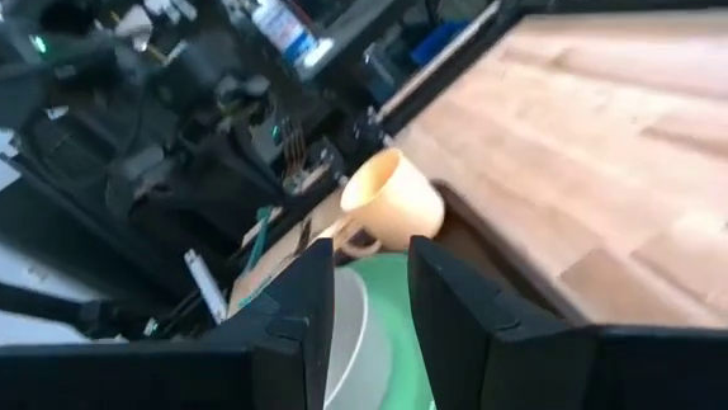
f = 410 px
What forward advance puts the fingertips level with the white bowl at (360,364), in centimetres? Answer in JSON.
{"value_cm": 13.6}
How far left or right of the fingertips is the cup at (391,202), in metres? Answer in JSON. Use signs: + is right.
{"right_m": 0.050}
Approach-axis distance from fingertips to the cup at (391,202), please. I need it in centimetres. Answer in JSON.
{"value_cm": 28.4}
